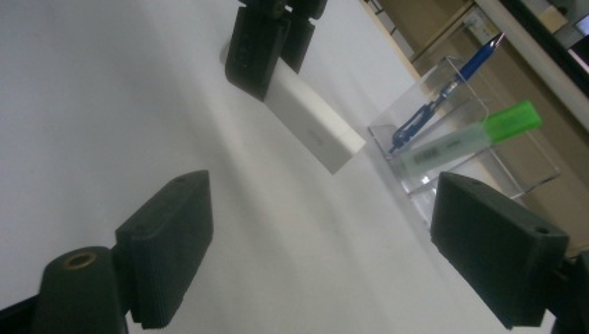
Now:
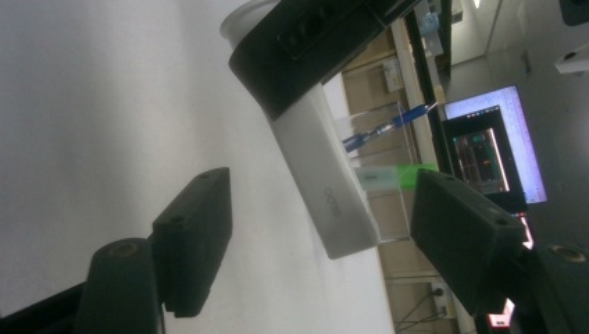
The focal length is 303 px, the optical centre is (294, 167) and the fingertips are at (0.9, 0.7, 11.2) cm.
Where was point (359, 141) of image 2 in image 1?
[427, 112]
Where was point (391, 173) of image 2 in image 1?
[474, 131]
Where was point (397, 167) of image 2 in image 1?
[480, 122]
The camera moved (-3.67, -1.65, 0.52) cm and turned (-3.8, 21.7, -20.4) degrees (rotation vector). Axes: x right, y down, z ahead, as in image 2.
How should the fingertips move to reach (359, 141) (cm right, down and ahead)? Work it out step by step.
In image 1: (427, 112)
Lens distortion: small
Without the rotation = (427, 112) rotated by (3.8, -21.7, 20.4) degrees = (320, 124)
Disparity in x = 320 - 359 = -39 px
Pixels from centre = 320 - 294 = 26 px
Depth = (focal length * move right - pixels from centre * move ahead) / disparity = (303 * (-3.67) - 26 * 0.52) / (-39) = (-1112.01 - 13.52) / (-39) = -1125.53 / (-39) = 28.9 cm
Right of the camera = (x - centre x) * depth / focal length = (359 - 294) * 28.9 / 303 = 6.2 cm
Down from the camera = (y - centre y) * depth / focal length = (141 - 167) * 28.9 / 303 = -2.5 cm
Offset = (right, down, depth) - fingertips = (6.2, -2.5, 28.9) - (0.9, 0.7, 11.2) = (5.3, -3.2, 17.7) cm
If I closed now, would that point be between the fingertips? no
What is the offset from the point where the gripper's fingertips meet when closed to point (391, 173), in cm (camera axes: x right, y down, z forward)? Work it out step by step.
In image 1: (474, 131)
Lens distortion: small
Without the rotation = (474, 131) rotated by (3.8, -21.7, 20.4) degrees = (349, 155)
Disparity in x = 349 - 391 = -42 px
Pixels from centre = 349 - 294 = 55 px
Depth = (focal length * move right - pixels from centre * move ahead) / disparity = (303 * (-3.67) - 55 * 0.52) / (-42) = (-1112.01 - 28.6) / (-42) = -1140.61 / (-42) = 27.2 cm
Right of the camera = (x - centre x) * depth / focal length = (391 - 294) * 27.2 / 303 = 8.7 cm
Down from the camera = (y - centre y) * depth / focal length = (173 - 167) * 27.2 / 303 = 0.5 cm
Offset = (right, down, depth) - fingertips = (8.7, 0.5, 27.2) - (0.9, 0.7, 11.2) = (7.8, -0.2, 16.0) cm
If I closed now, would that point be between the fingertips? no
